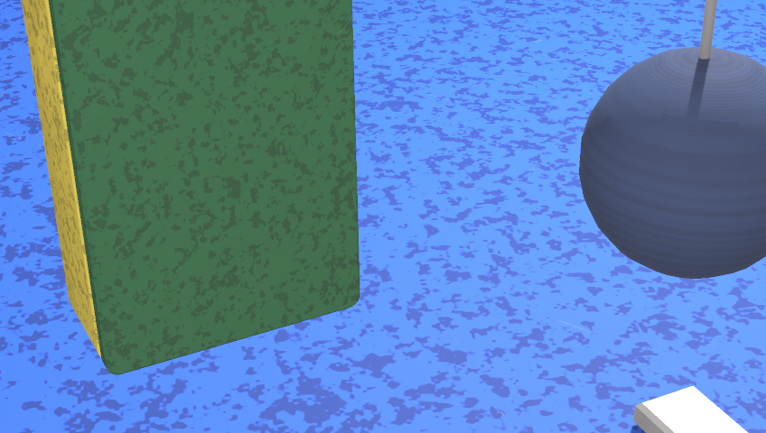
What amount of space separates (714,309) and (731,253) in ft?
0.893

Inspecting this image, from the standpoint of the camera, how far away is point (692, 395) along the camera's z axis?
1.766 ft

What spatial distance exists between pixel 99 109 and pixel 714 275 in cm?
18.1

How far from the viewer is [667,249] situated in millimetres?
356

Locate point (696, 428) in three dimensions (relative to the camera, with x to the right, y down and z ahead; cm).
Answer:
(12.6, 8.5, 51.9)

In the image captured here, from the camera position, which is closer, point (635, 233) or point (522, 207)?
point (635, 233)

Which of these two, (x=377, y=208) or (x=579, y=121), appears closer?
(x=377, y=208)

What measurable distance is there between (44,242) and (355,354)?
7.63 inches

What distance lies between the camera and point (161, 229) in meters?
0.302

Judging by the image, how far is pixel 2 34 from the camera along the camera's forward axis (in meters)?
0.937

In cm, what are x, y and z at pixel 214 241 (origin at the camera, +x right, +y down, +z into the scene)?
(-4.0, 0.6, 31.0)

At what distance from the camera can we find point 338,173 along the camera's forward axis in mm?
318

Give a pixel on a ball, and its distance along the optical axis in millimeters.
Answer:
[681,162], 343 millimeters

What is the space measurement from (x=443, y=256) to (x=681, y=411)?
17.1cm

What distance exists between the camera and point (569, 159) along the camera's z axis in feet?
2.479

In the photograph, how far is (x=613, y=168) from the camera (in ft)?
1.166

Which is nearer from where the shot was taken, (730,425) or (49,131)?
(49,131)

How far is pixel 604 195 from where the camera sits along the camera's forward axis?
36.1 cm
